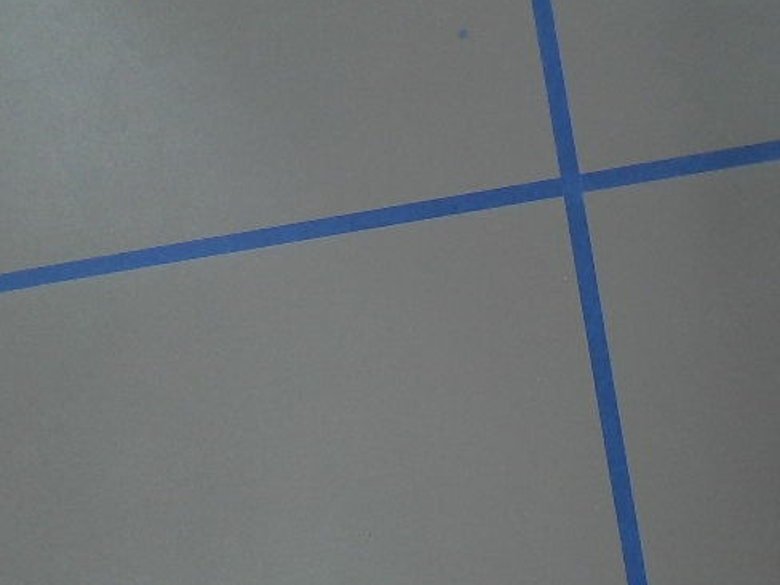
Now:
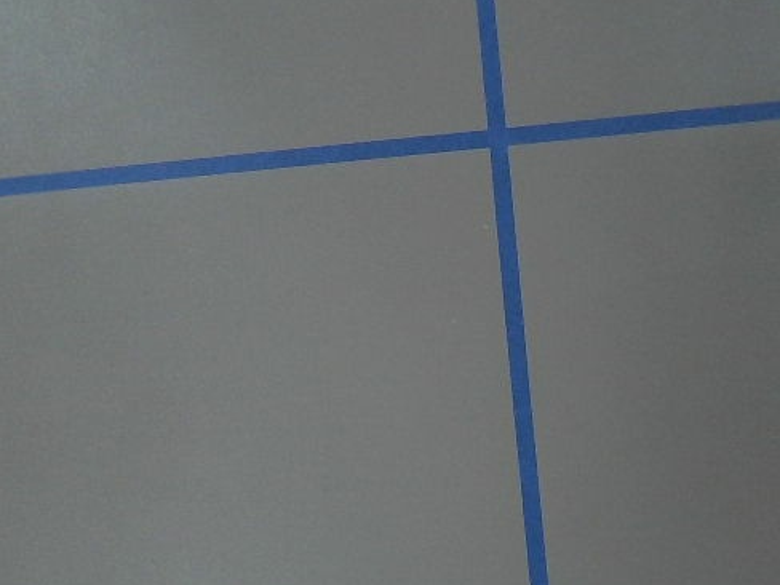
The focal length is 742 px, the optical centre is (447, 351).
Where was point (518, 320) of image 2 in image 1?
[606, 375]
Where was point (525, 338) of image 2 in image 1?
[614, 393]
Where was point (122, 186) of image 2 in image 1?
[186, 262]
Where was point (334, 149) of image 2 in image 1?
[401, 209]
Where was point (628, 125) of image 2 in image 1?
[709, 162]
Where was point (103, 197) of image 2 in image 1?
[168, 274]
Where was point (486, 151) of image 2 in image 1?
[560, 199]
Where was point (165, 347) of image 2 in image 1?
[240, 424]
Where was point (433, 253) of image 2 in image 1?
[511, 310]
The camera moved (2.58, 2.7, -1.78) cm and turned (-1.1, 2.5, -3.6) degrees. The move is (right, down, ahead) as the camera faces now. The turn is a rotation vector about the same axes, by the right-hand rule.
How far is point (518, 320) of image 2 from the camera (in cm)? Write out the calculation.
Match in image 1: (606, 375)
Lens distortion: small
Corrected for the turn = (606, 375) rotated by (1.1, -2.5, 3.6) degrees = (571, 369)
Parallax in x = 571 - 518 = 53 px
Pixels from centre = 571 - 447 = 124 px
Depth = (focal length × move right - pixels from centre × move ahead) / parallax = (742 × 2.58 - 124 × (-1.78)) / 53 = (1914.36 - (-220.72)) / 53 = 2135.08 / 53 = 40.3 cm
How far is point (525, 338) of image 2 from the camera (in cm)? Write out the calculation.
Match in image 1: (614, 393)
Lens distortion: small
Corrected for the turn = (614, 393) rotated by (1.1, -2.5, 3.6) degrees = (578, 388)
Parallax in x = 578 - 525 = 53 px
Pixels from centre = 578 - 447 = 131 px
Depth = (focal length × move right - pixels from centre × move ahead) / parallax = (742 × 2.58 - 131 × (-1.78)) / 53 = (1914.36 - (-233.18)) / 53 = 2147.54 / 53 = 40.5 cm
